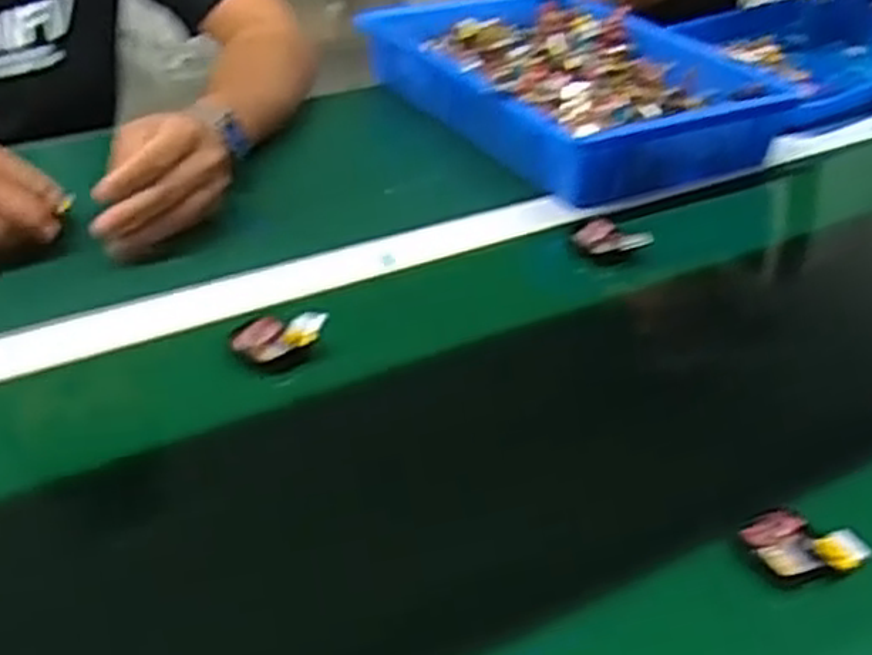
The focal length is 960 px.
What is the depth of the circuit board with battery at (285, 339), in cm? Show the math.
Opposite edges: (229, 345), (320, 337)
Physical size ≈ 5.7 cm
Apparent size = √((320 - 229)² + (345 - 337)²) = 91 px
Distance from the camera = focal length × physical size / apparent size = 960 × 5.7 / 91 = 60.1 cm
